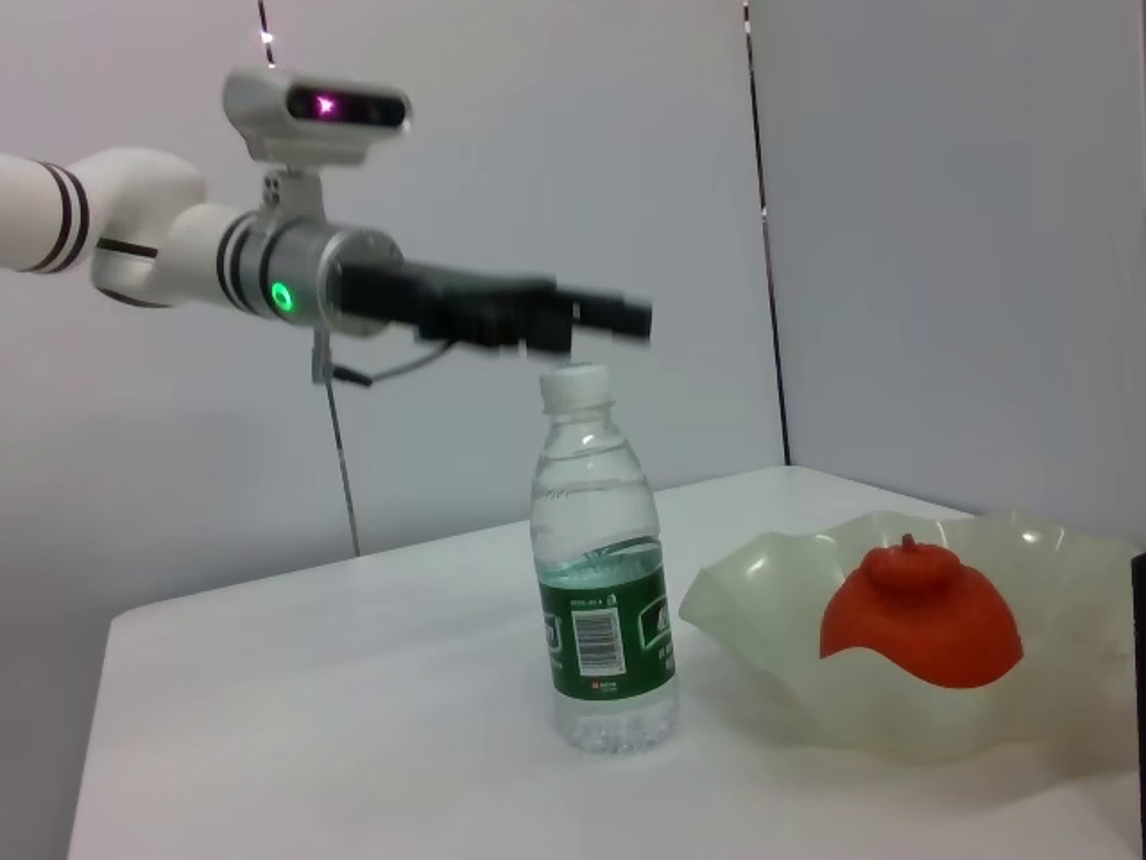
Quick check: the bottle at (595, 527) wider than 4.5 centimetres? Return a boolean.
Answer: True
How much is the width of the cap at (579, 386) in centimetres? No need to be exact. Don't use digits.
Answer: Two centimetres.
longest dimension the cap at (579, 386)
(in centimetres) No need to be exact. Don't use digits.
Answer: Three centimetres.
If I'm looking through this camera, how far away is the cap at (579, 386) in centimetres? No need to be exact. Don't use digits.
Answer: Forty-eight centimetres.
Roughly how long would you say the bottle at (595, 527) is in centimetres? No need to be exact. Don't use digits.
Answer: Eighteen centimetres.
